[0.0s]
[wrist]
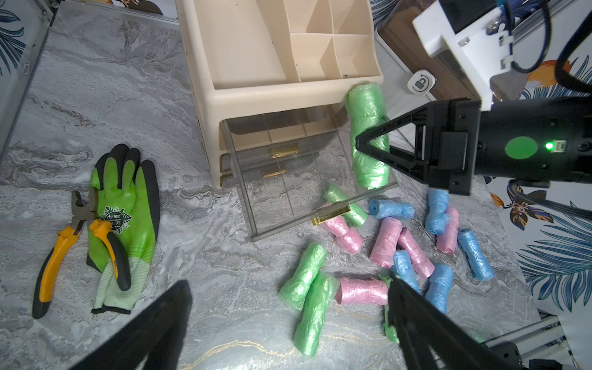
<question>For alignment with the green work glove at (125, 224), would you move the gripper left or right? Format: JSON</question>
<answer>{"result": "left"}</answer>
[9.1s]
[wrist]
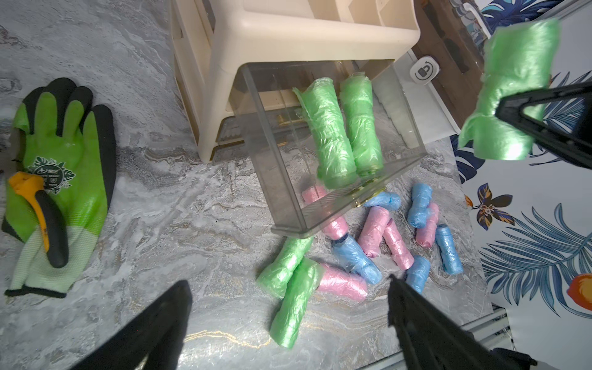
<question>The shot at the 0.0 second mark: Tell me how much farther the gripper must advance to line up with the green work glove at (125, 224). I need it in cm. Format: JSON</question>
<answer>{"result_cm": 19.6}</answer>
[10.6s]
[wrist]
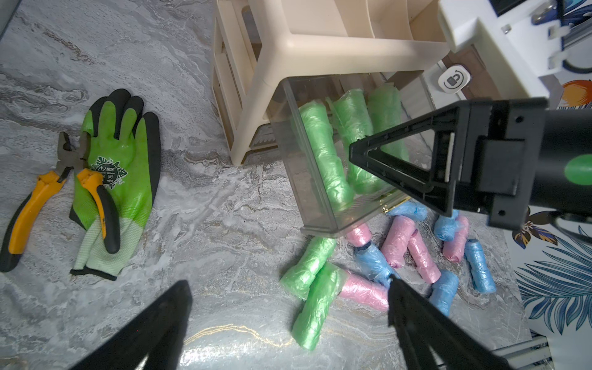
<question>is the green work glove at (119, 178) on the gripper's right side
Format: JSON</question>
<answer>{"result": false}</answer>
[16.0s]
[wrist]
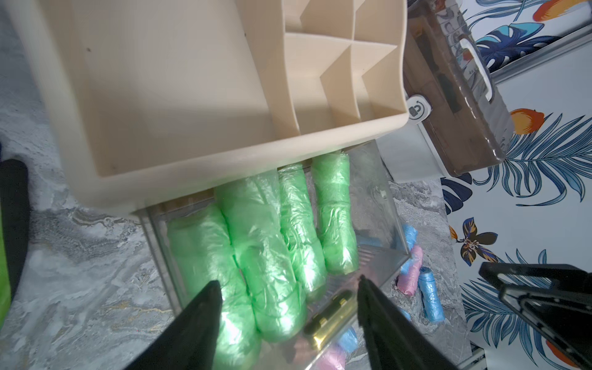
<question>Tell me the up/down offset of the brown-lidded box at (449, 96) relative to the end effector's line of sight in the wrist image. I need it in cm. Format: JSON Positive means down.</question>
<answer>{"down_cm": -3.8}</answer>
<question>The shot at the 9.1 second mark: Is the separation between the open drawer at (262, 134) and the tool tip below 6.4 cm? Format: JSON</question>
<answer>{"result": false}</answer>
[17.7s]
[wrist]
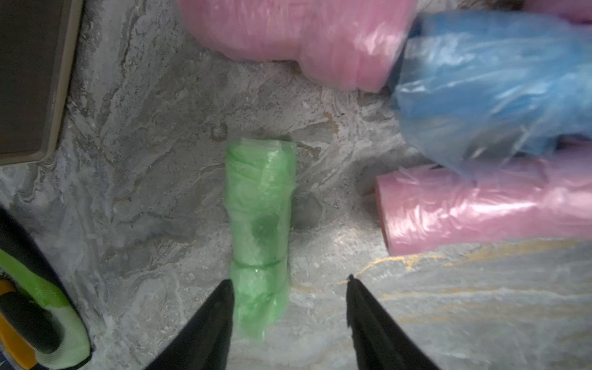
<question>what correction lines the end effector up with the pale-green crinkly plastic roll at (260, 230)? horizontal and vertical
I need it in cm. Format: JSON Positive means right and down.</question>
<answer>{"right_cm": -1.7, "down_cm": -1.1}</answer>
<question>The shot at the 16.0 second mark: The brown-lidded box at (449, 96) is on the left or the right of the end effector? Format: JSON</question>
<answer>{"result": "right"}</answer>
